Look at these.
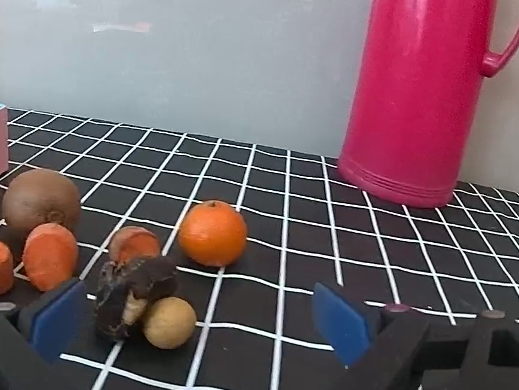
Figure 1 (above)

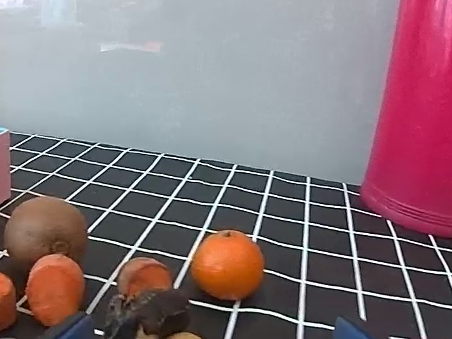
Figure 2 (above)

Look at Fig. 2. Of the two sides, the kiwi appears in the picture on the left.
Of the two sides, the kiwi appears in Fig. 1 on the left.
